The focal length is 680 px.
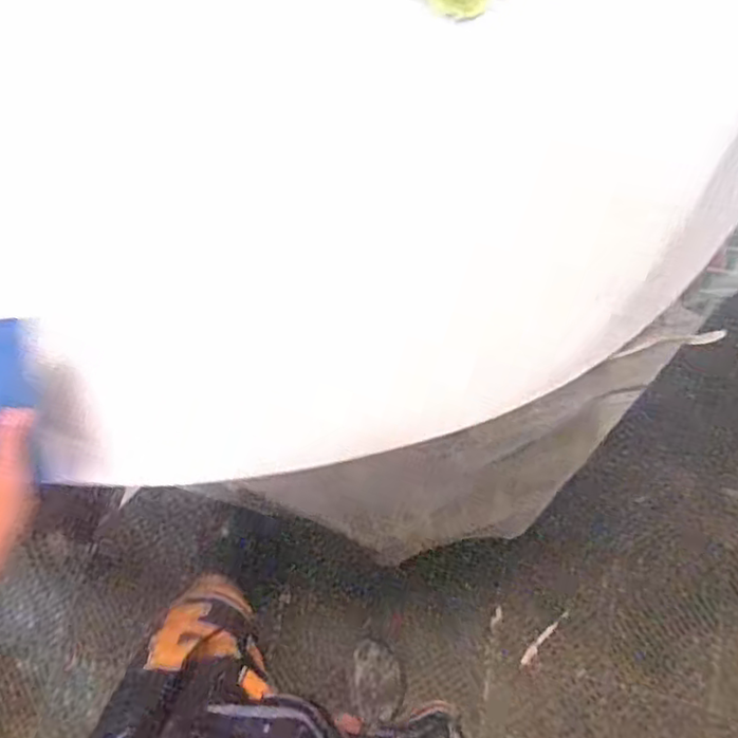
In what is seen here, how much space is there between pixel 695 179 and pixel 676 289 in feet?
0.330

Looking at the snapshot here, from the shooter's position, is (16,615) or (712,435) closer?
(16,615)

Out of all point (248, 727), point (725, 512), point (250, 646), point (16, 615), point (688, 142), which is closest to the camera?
point (248, 727)

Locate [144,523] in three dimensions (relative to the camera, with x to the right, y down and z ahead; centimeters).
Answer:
(-43.6, 29.9, 128.3)

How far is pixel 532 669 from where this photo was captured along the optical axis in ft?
4.165

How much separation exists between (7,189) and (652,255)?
878 mm

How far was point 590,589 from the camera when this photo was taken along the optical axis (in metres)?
1.298

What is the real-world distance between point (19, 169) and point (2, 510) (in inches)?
25.47

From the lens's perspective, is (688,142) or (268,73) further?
(268,73)

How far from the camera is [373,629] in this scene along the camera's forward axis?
1261mm

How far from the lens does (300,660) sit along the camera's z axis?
49.85 inches

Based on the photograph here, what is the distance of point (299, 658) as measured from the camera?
126.7 cm

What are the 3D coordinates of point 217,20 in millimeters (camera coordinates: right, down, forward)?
(-180, -412, 776)

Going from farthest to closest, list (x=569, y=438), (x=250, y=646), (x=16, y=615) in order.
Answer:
(x=16, y=615)
(x=569, y=438)
(x=250, y=646)

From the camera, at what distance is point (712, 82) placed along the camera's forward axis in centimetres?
63.7

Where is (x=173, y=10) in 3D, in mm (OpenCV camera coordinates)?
(-232, -426, 776)

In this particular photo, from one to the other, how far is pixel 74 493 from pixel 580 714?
3.324ft

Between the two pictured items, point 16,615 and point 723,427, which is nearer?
point 16,615

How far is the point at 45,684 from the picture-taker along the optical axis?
3.947 feet

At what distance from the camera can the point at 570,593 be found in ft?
4.262

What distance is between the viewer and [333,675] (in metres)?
1.253

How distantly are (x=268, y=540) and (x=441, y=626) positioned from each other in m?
0.360

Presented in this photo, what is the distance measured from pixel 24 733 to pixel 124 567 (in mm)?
318
